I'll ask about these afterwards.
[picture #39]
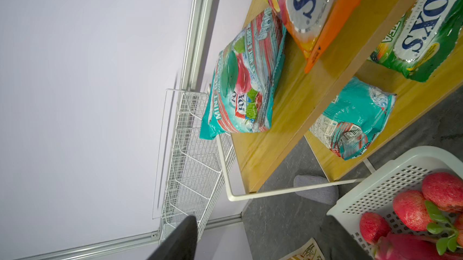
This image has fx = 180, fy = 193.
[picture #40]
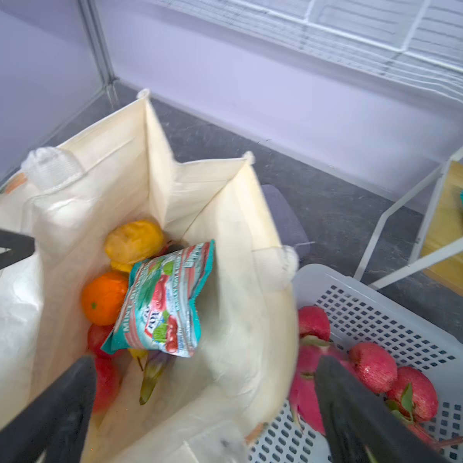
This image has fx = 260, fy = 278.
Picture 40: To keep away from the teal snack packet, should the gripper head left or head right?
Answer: Right.
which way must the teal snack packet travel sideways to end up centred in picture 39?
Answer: Left.
